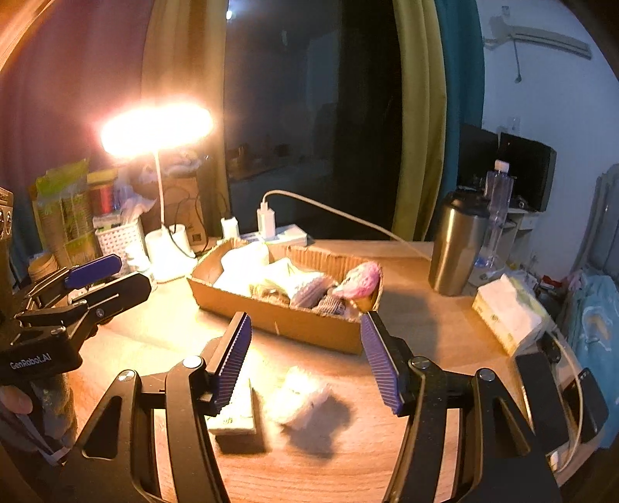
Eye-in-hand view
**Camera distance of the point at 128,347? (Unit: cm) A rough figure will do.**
26 cm.

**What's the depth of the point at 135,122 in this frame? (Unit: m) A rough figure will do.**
0.21 m or so.

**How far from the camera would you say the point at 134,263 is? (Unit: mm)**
350 mm or so.

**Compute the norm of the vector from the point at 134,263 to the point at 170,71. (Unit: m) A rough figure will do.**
About 0.48 m apart.

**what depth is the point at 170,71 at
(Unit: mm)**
390 mm, roughly.

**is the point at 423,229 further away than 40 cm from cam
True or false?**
True.

